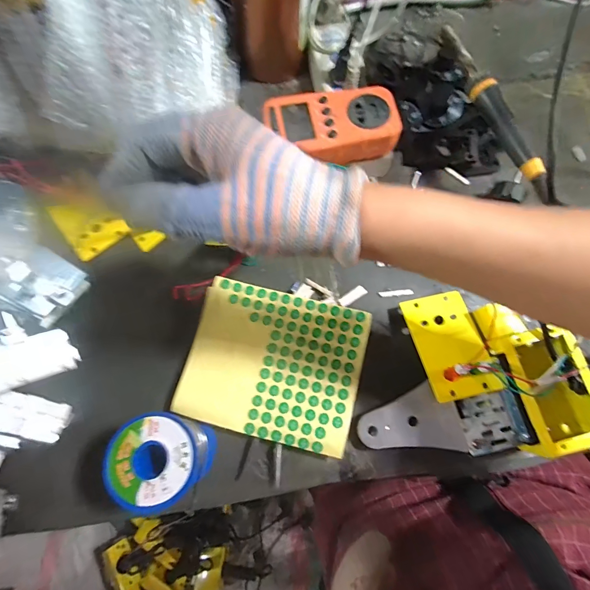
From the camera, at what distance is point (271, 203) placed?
0.15m

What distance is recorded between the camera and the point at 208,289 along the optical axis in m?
0.33

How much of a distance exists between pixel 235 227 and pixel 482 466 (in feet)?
1.05

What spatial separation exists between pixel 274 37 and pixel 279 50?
0.62 inches

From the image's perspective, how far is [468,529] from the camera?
0.35m

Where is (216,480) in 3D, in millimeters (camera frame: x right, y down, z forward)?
(-70, 164, 303)

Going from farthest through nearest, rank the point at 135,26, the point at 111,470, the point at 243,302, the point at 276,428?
the point at 243,302 > the point at 276,428 > the point at 111,470 > the point at 135,26

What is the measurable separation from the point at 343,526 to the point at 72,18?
577 mm

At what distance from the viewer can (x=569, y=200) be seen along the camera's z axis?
1.309 ft

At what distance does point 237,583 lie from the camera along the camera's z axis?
89.7cm

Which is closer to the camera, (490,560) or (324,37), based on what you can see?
(490,560)

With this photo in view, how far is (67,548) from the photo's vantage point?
2.977 ft

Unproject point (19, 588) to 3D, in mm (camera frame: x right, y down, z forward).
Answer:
(-740, 789, 920)

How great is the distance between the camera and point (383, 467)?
0.31 metres

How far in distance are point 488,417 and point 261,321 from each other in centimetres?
21.6

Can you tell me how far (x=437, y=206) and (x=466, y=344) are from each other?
194 mm

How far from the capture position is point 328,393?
1.001ft

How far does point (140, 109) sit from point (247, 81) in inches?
9.22

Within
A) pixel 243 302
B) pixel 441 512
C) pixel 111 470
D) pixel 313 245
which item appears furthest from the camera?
pixel 441 512

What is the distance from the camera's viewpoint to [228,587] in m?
0.90

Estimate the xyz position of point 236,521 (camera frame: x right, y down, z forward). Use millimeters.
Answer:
(-162, 625, 946)

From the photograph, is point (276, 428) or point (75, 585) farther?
point (75, 585)

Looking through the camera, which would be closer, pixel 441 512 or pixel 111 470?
pixel 111 470
